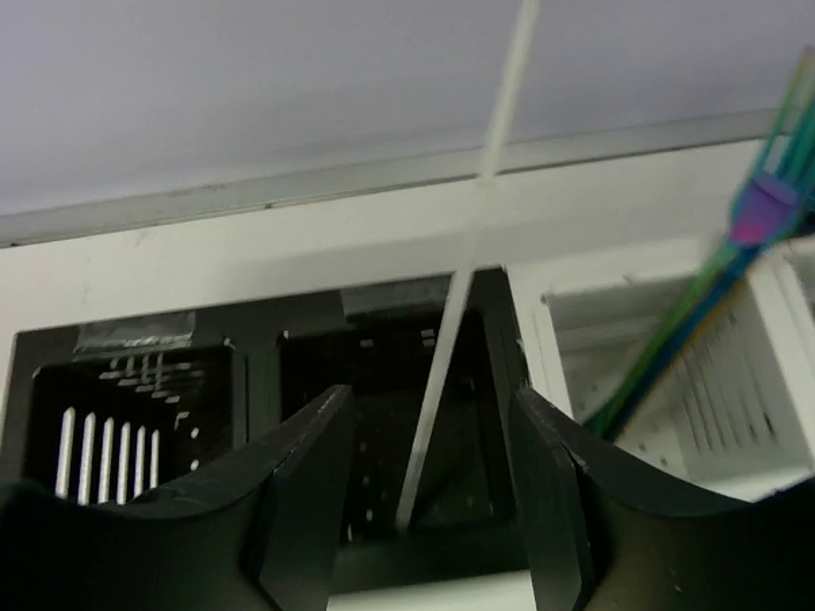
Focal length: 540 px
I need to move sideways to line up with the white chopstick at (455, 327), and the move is 0.4 inches right.
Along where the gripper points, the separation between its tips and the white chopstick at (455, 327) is 1.8 inches.
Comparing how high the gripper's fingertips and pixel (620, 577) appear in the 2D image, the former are higher.
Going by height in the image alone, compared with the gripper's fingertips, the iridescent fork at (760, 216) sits higher.
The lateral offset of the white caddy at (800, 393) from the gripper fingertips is 4.9 inches right.
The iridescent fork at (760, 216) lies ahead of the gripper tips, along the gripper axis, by 2.5 inches.
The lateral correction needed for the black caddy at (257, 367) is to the left.
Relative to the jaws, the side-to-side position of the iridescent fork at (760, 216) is 4.4 inches right.
